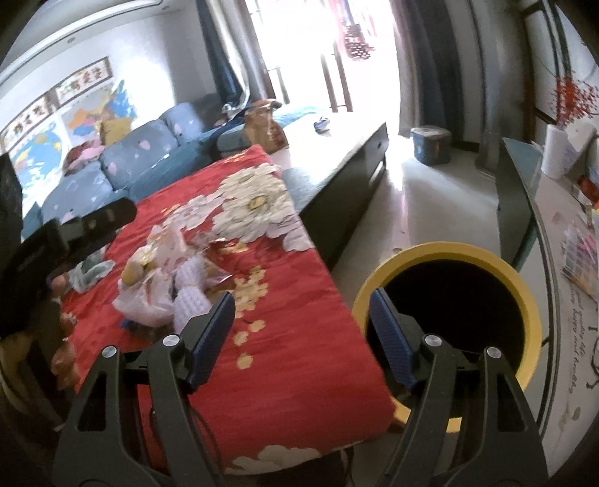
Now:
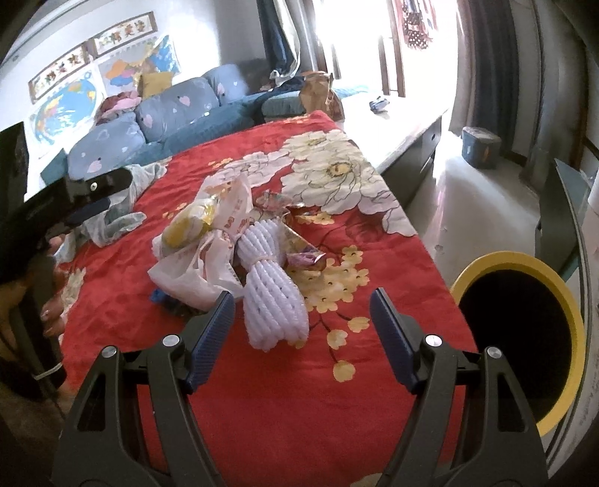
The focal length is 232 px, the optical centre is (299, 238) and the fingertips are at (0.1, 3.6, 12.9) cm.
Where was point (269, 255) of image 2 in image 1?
[192, 281]
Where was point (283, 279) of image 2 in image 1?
[197, 297]
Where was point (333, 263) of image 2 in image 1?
[243, 282]
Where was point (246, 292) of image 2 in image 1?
[174, 309]
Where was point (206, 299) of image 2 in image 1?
[149, 316]
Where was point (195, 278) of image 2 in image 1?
[141, 303]
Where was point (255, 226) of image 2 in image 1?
[187, 261]
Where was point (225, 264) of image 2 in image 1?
[163, 292]
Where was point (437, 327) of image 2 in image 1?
[318, 322]
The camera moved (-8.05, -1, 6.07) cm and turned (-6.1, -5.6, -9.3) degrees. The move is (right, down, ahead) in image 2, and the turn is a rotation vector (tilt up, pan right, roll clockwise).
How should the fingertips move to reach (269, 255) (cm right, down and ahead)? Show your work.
In image 1: (192, 281)
Lens distortion: too large to triangulate
Depth by eye ≈ 20.7 cm
Right of the camera = (x - centre x) × depth / focal length = (269 - 299) × 20.7 / 232 = -2.7 cm
Down from the camera = (y - centre y) × depth / focal length = (255 - 238) × 20.7 / 232 = 1.5 cm
From the fingertips = (right, down, depth) - fingertips = (-2.7, 1.5, 20.7) - (0.1, 3.6, 12.9) = (-2.8, -2.1, 7.8) cm
Between the fingers? no
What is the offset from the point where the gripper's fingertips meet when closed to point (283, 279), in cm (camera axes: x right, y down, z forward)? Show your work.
In image 1: (197, 297)
Lens distortion: too large to triangulate
Depth by eye ≈ 18.0 cm
Right of the camera = (x - centre x) × depth / focal length = (283 - 299) × 18.0 / 232 = -1.2 cm
Down from the camera = (y - centre y) × depth / focal length = (279 - 238) × 18.0 / 232 = 3.2 cm
From the fingertips = (right, down, depth) - fingertips = (-1.2, 3.2, 18.0) - (0.1, 3.6, 12.9) = (-1.3, -0.4, 5.1) cm
Between the fingers? no
